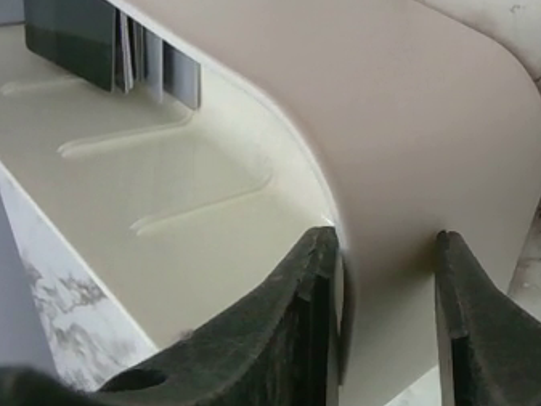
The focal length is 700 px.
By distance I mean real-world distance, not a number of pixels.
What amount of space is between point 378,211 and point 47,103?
0.218 m

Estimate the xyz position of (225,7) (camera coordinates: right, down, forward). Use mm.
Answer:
(-10, -46, 167)

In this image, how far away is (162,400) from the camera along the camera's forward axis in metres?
0.066

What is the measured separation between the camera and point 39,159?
0.919 feet

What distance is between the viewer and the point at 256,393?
79mm

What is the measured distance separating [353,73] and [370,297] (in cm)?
4.8

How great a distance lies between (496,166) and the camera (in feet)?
0.487

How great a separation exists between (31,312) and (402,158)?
1.928ft

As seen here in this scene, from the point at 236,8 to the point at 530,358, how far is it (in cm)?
11.7

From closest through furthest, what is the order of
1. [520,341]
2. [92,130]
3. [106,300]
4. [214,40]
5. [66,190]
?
[520,341] < [214,40] < [66,190] < [92,130] < [106,300]

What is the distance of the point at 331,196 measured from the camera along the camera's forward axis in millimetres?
123

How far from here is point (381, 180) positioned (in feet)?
0.422

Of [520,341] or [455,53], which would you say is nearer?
[520,341]

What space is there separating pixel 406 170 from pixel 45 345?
0.596m

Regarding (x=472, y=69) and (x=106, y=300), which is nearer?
(x=472, y=69)

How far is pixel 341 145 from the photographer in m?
0.127

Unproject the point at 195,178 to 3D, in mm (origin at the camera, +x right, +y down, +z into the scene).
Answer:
(-27, -10, 276)

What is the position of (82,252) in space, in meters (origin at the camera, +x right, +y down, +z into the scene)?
(-0.058, 0.015, 0.242)

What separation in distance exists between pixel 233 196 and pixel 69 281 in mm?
295

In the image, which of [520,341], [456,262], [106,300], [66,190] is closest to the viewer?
[520,341]

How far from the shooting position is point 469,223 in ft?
0.474

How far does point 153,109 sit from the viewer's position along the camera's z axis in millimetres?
307
